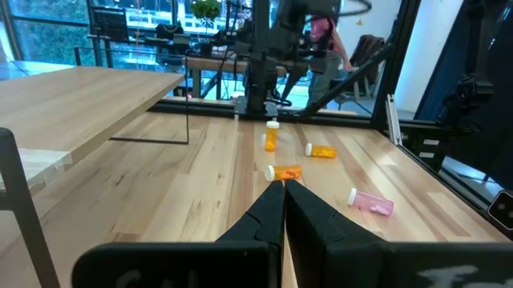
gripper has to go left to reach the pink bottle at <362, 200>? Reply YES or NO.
NO
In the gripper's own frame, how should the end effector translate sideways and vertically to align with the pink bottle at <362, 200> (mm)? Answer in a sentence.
Aligning the claw with the pink bottle at <362, 200> in the tool frame takes 150 mm to the right and 161 mm down.
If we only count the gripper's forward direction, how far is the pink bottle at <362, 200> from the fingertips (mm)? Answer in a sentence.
To be level with the pink bottle at <362, 200>, the gripper must still advance 254 mm.
